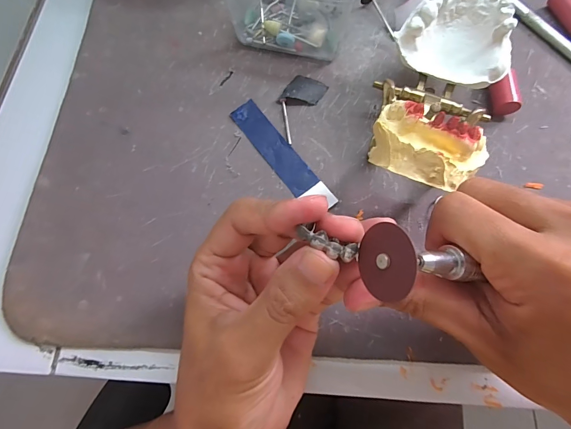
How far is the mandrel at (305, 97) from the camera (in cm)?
24.9
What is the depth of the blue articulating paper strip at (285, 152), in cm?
23.7
